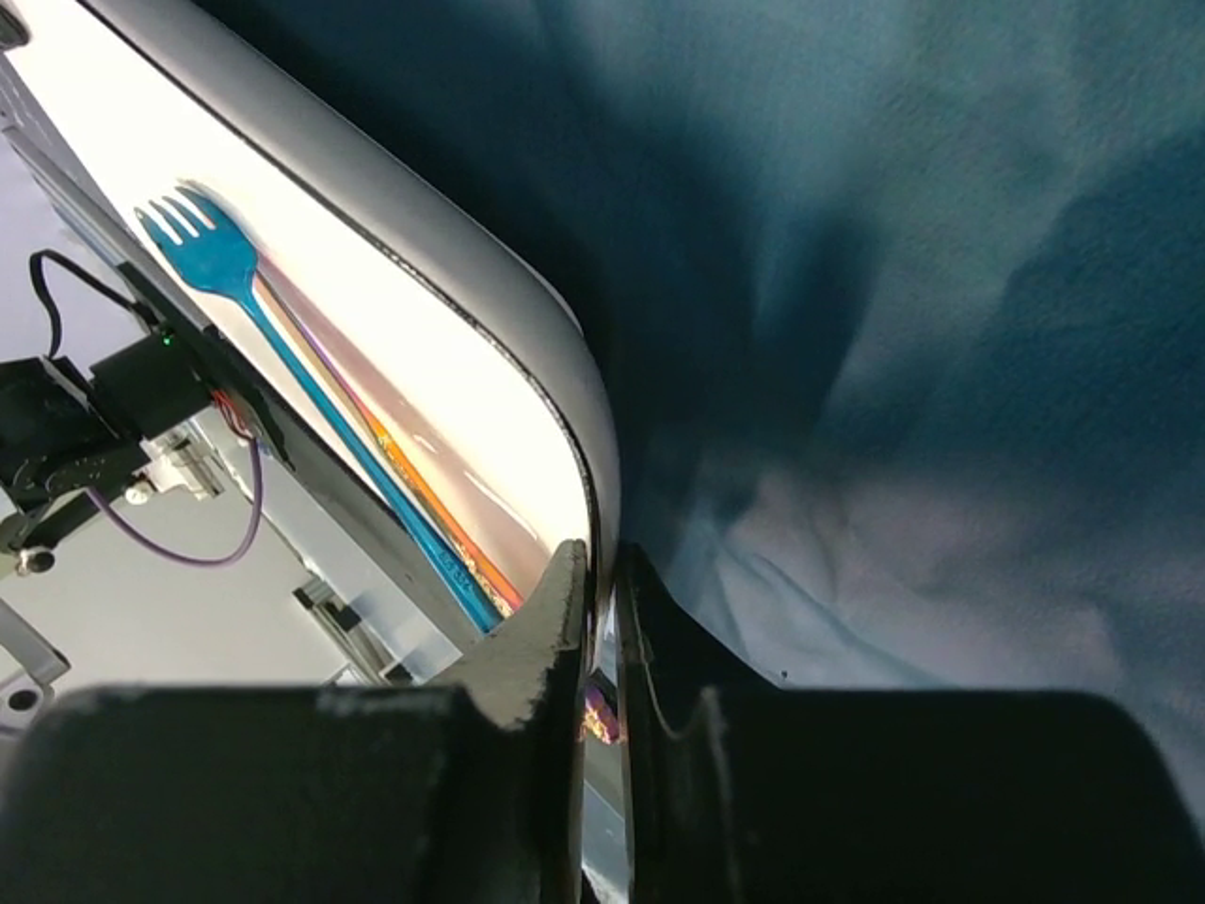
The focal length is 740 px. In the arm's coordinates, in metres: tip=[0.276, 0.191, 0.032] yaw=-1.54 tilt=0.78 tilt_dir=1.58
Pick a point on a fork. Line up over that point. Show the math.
Fork: at (208, 249)
Going straight down, the gripper lands at: (681, 487)
Gap right in the picture ≈ -0.167 m
Gap up in the picture ≈ -0.001 m
Picture right, in the arm's axes = (cos(yaw), sin(yaw)) = (cos(-1.54), sin(-1.54)) = (0.031, -1.000)
Picture up, in the arm's axes = (-sin(yaw), cos(yaw)) = (1.000, 0.031)
Move = gap right × picture right + gap up × picture up = -0.167 × (0.031, -1.000) + (-0.001) × (1.000, 0.031) = (-0.006, 0.167) m
New position = tip + move = (0.276, 0.191) + (-0.006, 0.167) = (0.270, 0.358) m
Length of the move = √((-0.006)² + 0.167²) = 0.167 m
Lined up before the move (within 0.02 m)? 0.167 ≥ 0.02, so no
